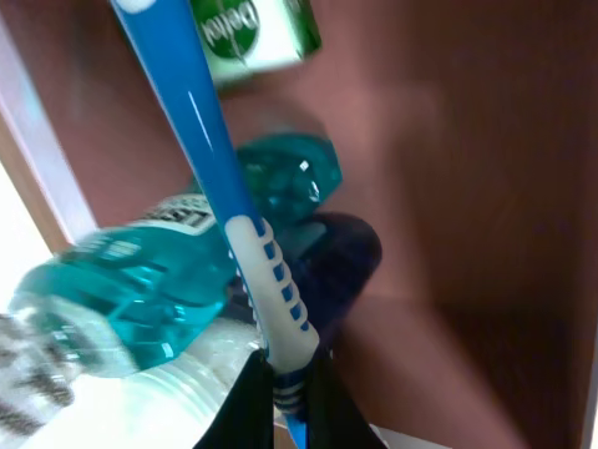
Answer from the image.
How much distance lies between the spot at (497, 168) and the spot at (424, 120), point to point?
[A] 9.9 inches
[B] 5.2 inches
[C] 2.7 inches
[D] 1.4 inches
-> D
Ranking the spot at (244, 383) and the spot at (338, 41) by distance from the camera, which comes out farther?
[A] the spot at (338, 41)
[B] the spot at (244, 383)
-> A
What's the length of the vector from the spot at (244, 383) to the spot at (338, 41)?
[A] 3.1 inches
[B] 5.8 inches
[C] 1.7 inches
[D] 0.9 inches
-> B
